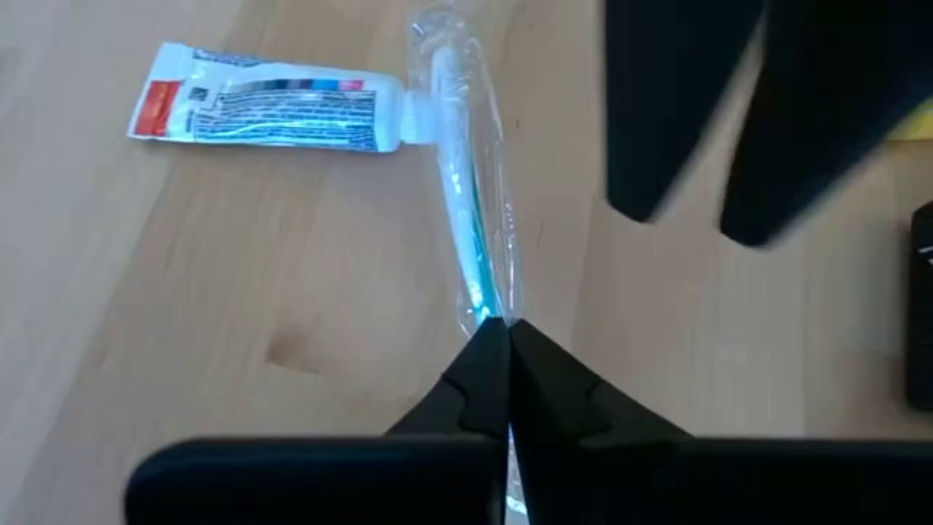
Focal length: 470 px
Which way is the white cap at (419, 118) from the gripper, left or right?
left
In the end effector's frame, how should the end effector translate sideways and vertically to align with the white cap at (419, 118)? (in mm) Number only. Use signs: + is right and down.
[-26, -44]
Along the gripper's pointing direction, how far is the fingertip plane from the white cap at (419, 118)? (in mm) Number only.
76
